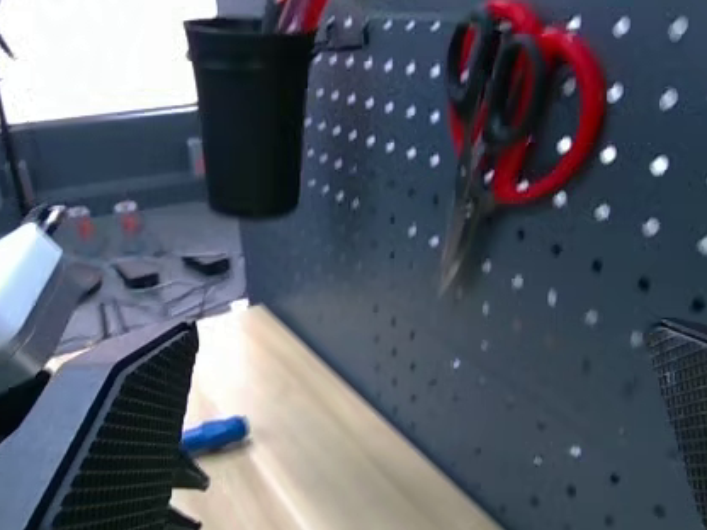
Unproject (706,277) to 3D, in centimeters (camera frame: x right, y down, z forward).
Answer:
(12.1, 0.4, 22.9)

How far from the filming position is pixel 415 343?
1.421 feet

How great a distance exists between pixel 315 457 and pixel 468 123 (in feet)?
0.87

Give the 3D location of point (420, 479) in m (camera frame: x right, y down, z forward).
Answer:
(0.044, 0.142, 0.437)

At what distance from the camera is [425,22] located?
1.133 feet

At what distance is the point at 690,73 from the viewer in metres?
0.22

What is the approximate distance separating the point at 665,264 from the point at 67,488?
0.752 feet

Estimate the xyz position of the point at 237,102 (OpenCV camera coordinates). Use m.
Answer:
(-0.077, -0.107, 0.442)

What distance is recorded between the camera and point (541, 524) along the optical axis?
0.35 metres

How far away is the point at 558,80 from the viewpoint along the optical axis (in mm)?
270

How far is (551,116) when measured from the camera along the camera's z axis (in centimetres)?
27.7

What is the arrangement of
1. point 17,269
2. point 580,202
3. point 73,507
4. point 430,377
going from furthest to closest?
point 430,377, point 580,202, point 17,269, point 73,507

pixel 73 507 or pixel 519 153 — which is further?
pixel 519 153

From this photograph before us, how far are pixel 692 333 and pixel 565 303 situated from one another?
0.665 feet

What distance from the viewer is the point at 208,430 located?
47.6 cm

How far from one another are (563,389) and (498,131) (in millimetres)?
123

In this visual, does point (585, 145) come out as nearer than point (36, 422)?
No

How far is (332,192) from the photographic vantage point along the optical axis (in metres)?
0.50

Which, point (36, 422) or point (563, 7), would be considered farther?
point (563, 7)

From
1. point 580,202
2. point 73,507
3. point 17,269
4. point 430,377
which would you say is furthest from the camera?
point 430,377

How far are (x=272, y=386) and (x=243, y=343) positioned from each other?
81mm

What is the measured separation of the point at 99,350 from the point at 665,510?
0.27m

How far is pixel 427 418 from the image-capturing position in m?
0.44
